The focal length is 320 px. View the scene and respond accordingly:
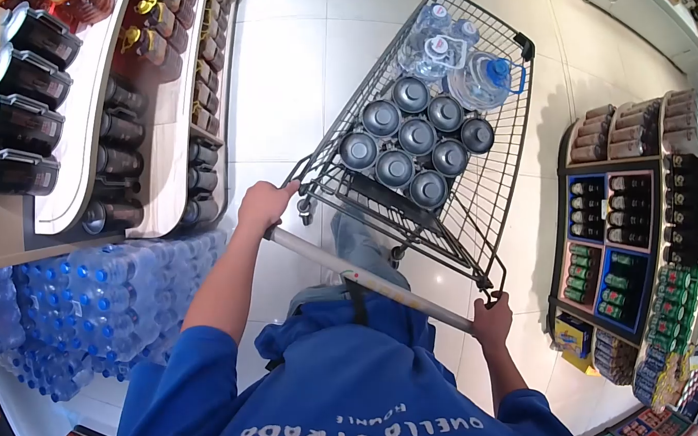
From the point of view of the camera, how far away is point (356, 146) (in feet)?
2.652

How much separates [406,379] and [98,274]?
680 mm

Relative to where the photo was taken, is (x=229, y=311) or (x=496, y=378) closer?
(x=229, y=311)

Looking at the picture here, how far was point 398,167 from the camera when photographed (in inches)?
31.41

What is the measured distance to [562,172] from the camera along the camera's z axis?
4.955 ft

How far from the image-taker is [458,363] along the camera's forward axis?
1581mm

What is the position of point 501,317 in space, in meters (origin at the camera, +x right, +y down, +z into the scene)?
(0.308, 0.194, 0.560)

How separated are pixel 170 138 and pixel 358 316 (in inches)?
32.81

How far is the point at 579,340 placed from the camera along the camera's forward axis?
4.226 ft

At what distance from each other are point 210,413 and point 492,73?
881 millimetres

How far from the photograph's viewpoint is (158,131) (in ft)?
2.996

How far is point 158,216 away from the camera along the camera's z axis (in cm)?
92.8

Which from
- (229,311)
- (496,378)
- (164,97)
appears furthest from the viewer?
(164,97)

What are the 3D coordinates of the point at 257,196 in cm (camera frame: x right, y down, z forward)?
(-15.3, -3.7, 51.5)

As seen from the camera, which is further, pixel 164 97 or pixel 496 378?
pixel 164 97

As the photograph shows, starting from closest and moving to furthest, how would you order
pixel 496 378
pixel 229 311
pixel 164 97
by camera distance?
pixel 229 311
pixel 496 378
pixel 164 97

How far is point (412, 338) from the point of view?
1.897ft

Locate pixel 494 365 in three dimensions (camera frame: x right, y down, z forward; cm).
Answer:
(27.6, 26.9, 50.2)

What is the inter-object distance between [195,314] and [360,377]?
0.730 feet

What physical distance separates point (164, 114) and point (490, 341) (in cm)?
114.2

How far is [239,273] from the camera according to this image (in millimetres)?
412

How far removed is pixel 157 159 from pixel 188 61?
362 millimetres
